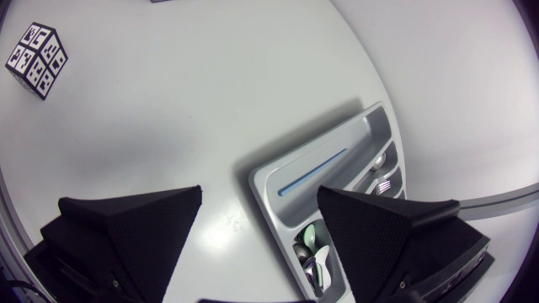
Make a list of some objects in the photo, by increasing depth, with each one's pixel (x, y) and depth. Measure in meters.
metal spoon: [309, 268], 0.227 m
green spoon: [308, 236], 0.235 m
metal spoon: [302, 252], 0.235 m
gray cutlery tray: [358, 154], 0.349 m
metal spoon: [379, 162], 0.375 m
metal fork: [384, 186], 0.378 m

